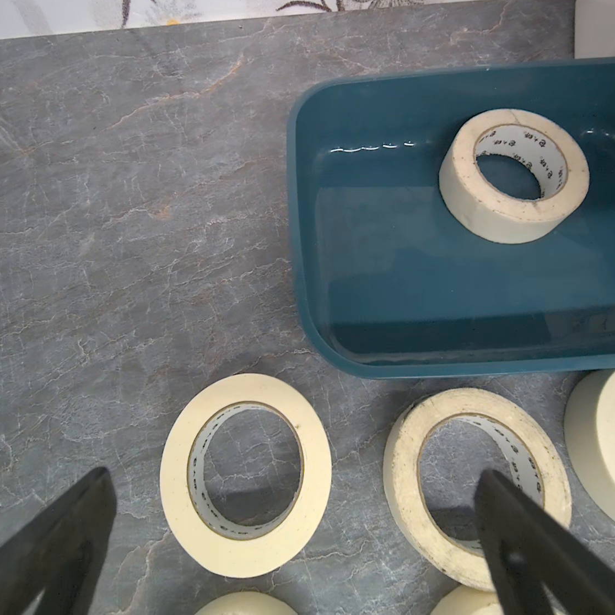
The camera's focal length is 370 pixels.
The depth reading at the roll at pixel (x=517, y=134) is 13.5 inches.
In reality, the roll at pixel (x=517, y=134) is 4.7 inches wide.
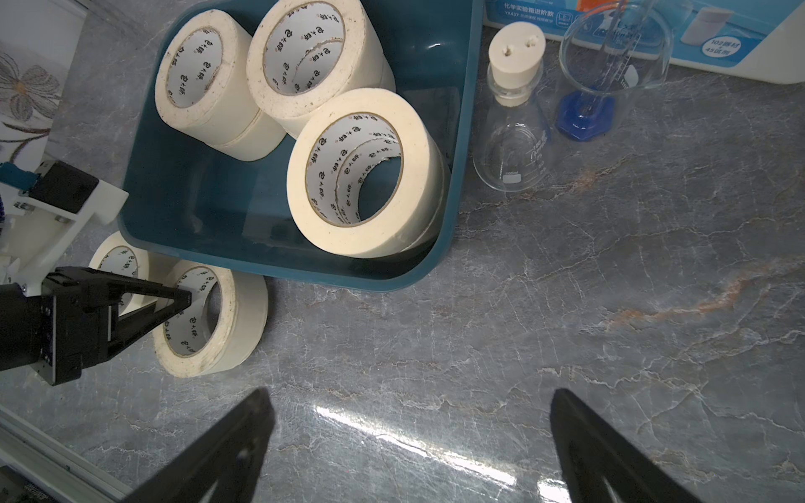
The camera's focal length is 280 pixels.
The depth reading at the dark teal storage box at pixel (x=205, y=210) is 13.9 inches.
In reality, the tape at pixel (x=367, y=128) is 4.7 inches wide.
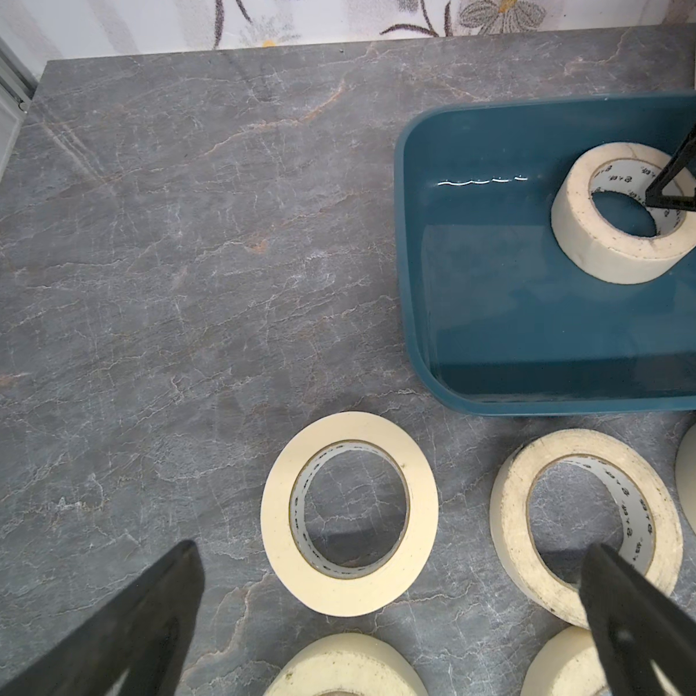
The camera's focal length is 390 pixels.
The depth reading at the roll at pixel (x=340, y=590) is 9.3 inches.
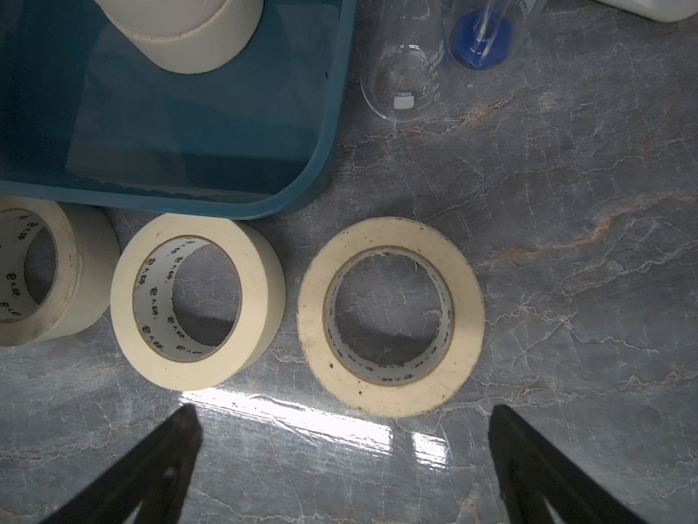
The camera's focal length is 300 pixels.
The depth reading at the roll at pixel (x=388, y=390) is 7.1 inches.
